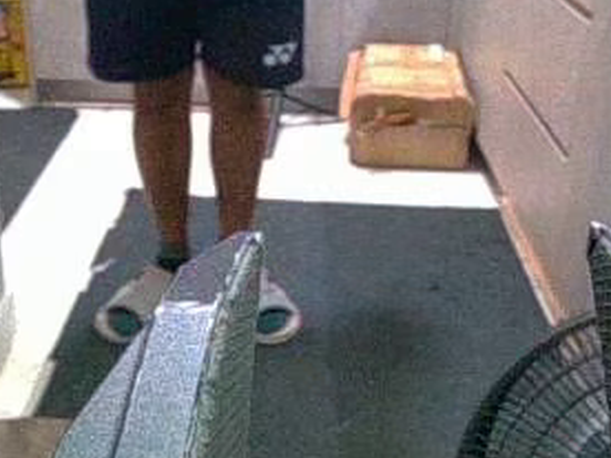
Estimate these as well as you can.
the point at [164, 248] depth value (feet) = 5
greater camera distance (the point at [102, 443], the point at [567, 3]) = point at [567, 3]
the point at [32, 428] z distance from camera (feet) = 4
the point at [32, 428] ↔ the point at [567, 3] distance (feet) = 4
